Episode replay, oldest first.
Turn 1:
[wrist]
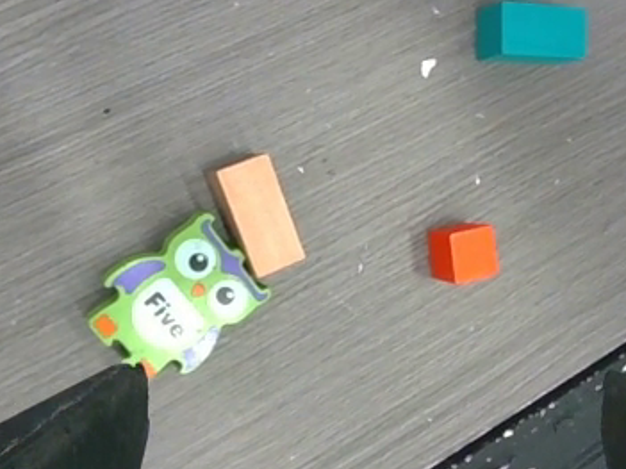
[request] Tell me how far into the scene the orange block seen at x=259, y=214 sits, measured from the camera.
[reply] The camera is 0.334 metres from the orange block seen at x=259, y=214.
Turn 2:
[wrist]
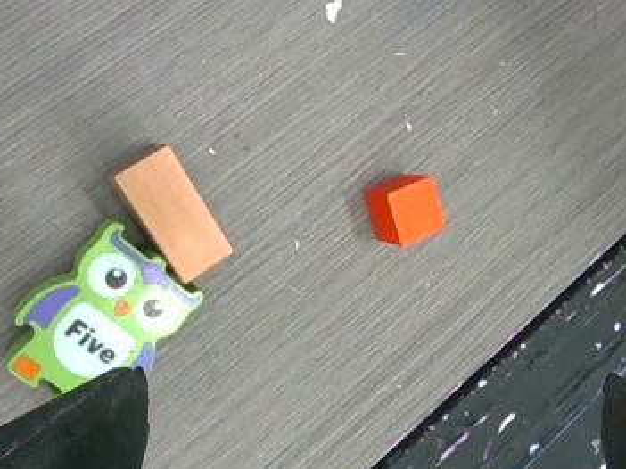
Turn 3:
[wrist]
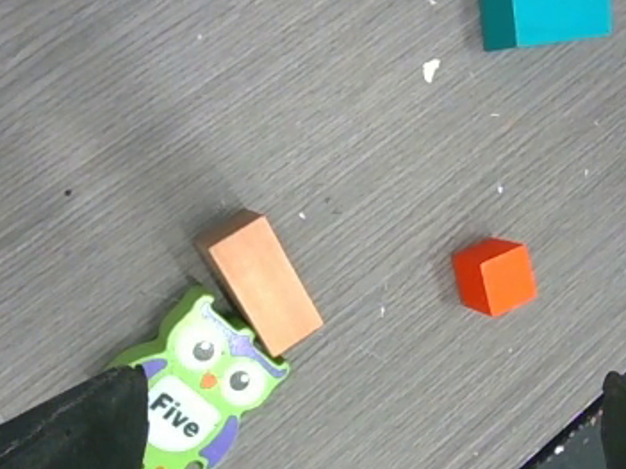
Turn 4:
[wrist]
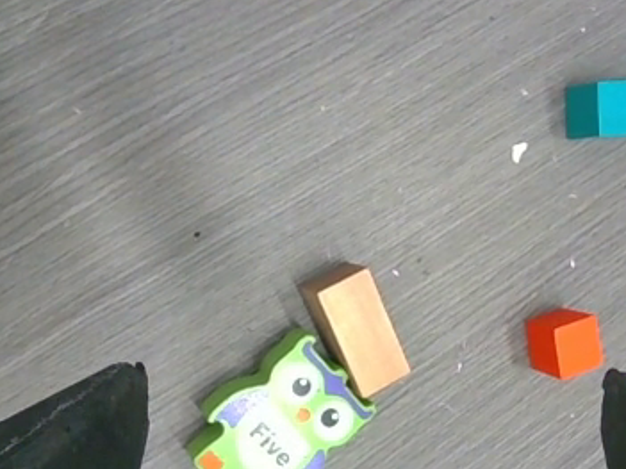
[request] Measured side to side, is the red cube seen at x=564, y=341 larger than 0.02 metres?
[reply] yes
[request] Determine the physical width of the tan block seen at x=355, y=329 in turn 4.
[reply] It's about 0.029 metres across.
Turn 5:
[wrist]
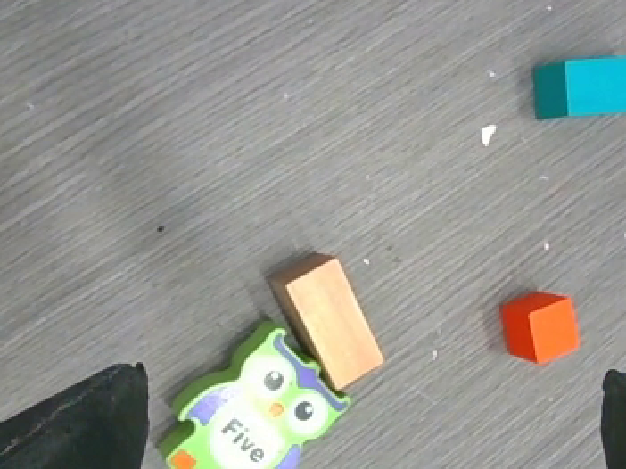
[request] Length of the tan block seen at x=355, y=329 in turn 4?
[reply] Maybe 0.055 metres.
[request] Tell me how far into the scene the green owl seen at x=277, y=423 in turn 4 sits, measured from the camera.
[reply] The depth is 0.315 metres.
